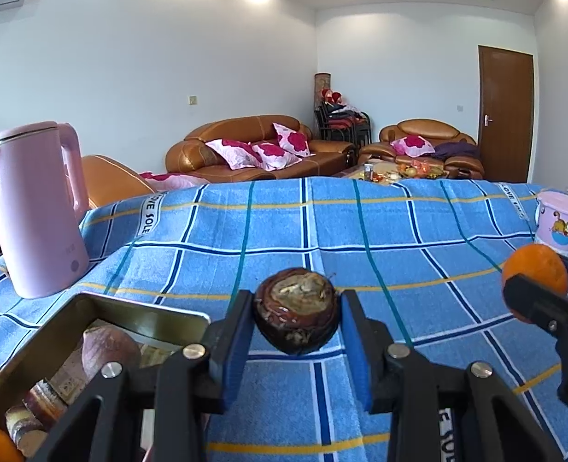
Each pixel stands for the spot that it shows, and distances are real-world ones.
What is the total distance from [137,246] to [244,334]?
11.71 inches

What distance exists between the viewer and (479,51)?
265.1cm

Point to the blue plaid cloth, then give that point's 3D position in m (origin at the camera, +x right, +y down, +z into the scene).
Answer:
(351, 234), at (0.087, 0.005, 0.357)

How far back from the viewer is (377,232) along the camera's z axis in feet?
1.181

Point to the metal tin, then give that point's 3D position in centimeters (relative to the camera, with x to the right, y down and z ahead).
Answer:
(143, 316), at (-11.4, 6.9, 20.2)

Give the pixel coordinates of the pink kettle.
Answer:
(40,210)

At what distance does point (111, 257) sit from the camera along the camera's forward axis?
12.60 inches

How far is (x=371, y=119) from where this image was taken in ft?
12.814

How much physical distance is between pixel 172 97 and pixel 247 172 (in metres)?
1.136

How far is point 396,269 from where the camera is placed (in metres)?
0.301

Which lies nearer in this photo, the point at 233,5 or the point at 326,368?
the point at 326,368

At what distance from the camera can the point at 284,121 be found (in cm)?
329.2

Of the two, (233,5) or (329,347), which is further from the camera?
(233,5)

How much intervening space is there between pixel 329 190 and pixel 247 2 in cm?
353.1

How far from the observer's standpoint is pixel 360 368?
7.7 cm

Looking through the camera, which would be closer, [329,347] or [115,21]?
[329,347]

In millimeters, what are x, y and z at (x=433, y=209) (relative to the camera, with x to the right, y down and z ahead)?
(221, -31, 374)

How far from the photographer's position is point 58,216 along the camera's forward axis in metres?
0.277

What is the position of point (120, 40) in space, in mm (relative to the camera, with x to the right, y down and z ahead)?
(-1391, -1565, 1649)

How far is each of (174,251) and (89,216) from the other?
223 millimetres

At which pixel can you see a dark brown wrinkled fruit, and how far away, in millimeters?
[296,311], 104 millimeters
